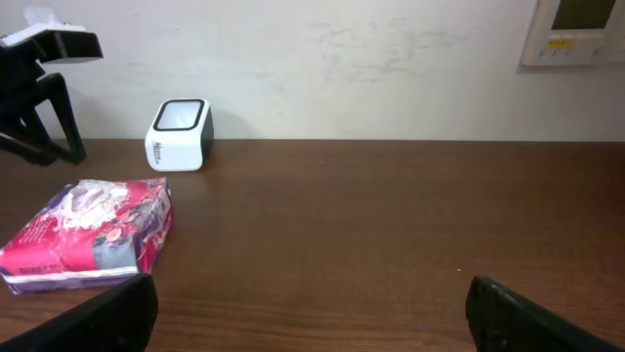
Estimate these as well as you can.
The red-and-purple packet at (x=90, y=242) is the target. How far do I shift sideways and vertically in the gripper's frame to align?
Shift 20.3cm left and 10.6cm down.
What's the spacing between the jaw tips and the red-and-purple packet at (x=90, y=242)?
That's about 28.1cm.
